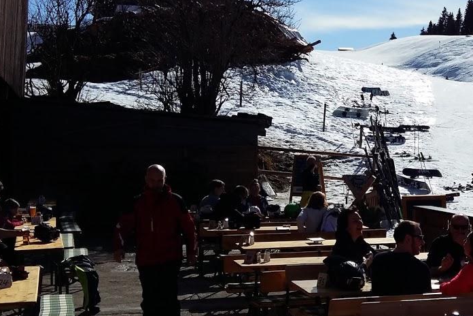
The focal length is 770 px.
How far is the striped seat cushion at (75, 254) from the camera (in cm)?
1084.4
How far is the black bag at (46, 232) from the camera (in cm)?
960.2
